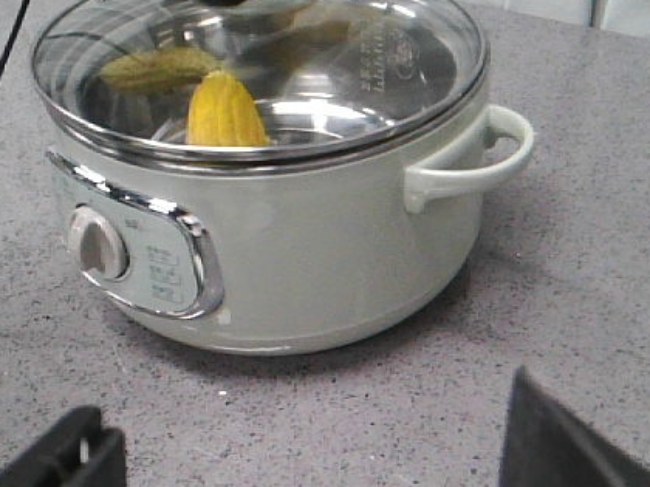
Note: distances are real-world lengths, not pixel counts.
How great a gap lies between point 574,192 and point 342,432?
254mm

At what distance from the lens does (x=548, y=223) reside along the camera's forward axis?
503 millimetres

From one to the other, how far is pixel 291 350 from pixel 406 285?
2.65 inches

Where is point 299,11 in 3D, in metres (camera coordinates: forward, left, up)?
(0.494, 0.017, 0.150)

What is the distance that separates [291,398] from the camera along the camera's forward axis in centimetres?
39.9

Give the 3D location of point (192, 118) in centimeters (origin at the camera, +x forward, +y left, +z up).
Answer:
(45.2, 7.9, 7.5)

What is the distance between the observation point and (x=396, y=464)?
36.6cm

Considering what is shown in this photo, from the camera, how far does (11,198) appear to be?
0.550 meters

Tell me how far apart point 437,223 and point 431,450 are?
0.110 metres

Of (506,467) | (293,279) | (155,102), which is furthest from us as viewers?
(155,102)

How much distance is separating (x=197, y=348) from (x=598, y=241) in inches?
10.14

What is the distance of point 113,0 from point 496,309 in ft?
0.961

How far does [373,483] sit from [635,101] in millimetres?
408

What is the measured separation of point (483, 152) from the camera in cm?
39.0

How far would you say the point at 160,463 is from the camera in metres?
0.371

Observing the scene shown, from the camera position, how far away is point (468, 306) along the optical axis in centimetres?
44.6

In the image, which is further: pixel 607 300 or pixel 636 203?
pixel 636 203

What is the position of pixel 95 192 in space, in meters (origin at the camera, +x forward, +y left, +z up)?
(0.352, 0.107, 0.024)

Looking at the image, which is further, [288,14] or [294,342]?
[288,14]

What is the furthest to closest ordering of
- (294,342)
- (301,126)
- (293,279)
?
(301,126) > (294,342) > (293,279)

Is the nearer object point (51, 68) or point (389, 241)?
point (389, 241)

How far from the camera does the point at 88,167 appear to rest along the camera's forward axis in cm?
35.4

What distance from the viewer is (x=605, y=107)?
61.3cm
